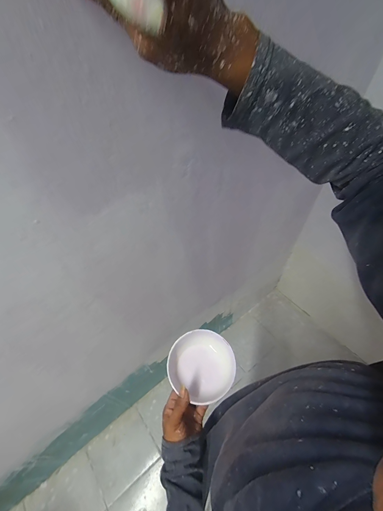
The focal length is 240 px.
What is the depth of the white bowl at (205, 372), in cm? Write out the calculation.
Edges: (201, 329), (201, 405)
Actual size: about 16.2 cm
Size in pixels = 405 - 329 = 76 px
Depth = focal length * actual size / size in pixels = 240 * 16.2 / 76 = 51.2 cm
